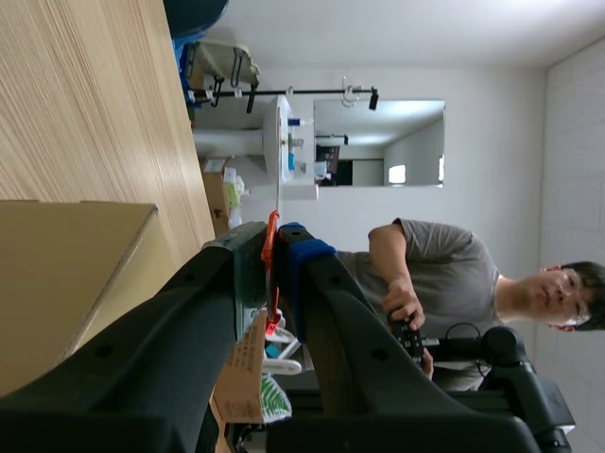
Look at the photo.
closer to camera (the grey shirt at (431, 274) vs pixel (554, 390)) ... Pixel (554, 390)
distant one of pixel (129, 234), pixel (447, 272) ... Pixel (447, 272)
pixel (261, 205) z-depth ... 241.7 centimeters
